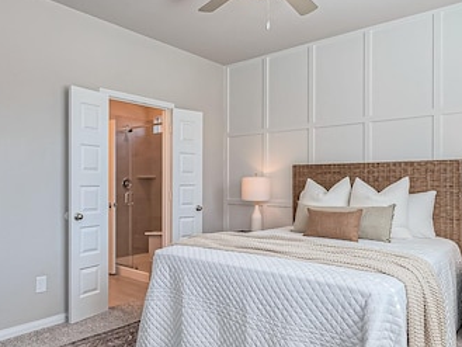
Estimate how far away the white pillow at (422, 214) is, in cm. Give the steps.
Edges: (423, 191), (422, 238)
Actual size ≈ 38.9 cm
Size in pixels = √((423 - 422)² + (238 - 191)²) = 47 px
Focal length ≈ 390 px
Depth = focal length · actual size / size in pixels = 390 · 38.9 / 47 = 322.8 cm
